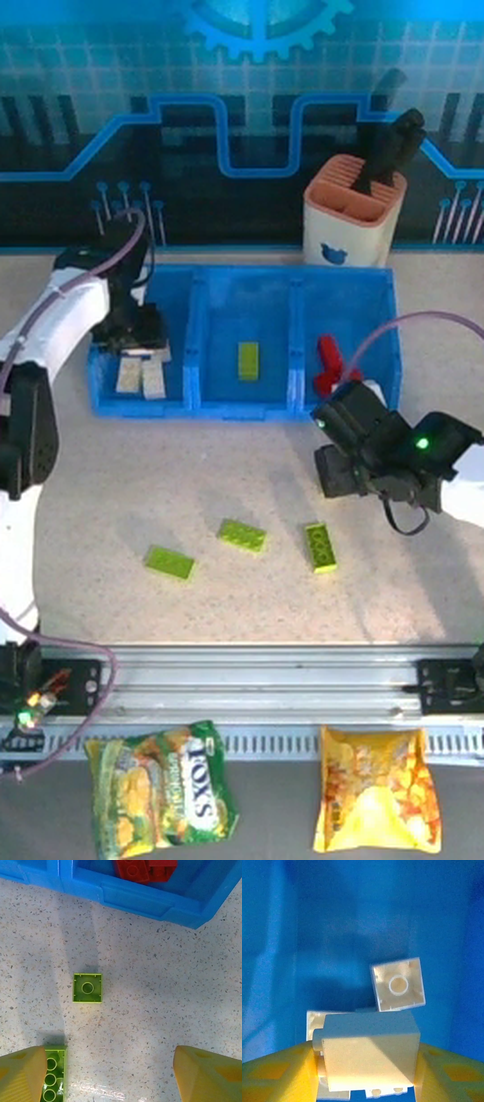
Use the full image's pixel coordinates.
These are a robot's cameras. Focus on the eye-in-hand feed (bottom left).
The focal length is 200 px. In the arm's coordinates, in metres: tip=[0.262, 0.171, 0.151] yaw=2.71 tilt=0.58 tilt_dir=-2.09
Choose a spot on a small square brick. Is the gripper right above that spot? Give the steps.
Small square brick: pixel (87, 987)
Spot straight below the gripper: (103, 1026)
Gap right in the picture ≈ -0.017 m
Gap up in the picture ≈ 0.044 m
Picture right, in the arm's axes = (cos(yaw), sin(yaw)) = (cos(2.71), sin(2.71)) = (-0.908, 0.418)
Picture up, in the arm's axes = (-sin(yaw), cos(yaw)) = (-0.418, -0.908)
Move = gap right × picture right + gap up × picture up = -0.017 × (-0.908, 0.418) + 0.044 × (-0.418, -0.908) = (-0.003, -0.047) m
New position = tip + move = (0.262, 0.171) + (-0.003, -0.047) = (0.259, 0.124) m
Length of the move = √((-0.003)² + (-0.047)²) = 0.047 m
Lined up (within 0.02 m)? 0.047 ≥ 0.02, so no
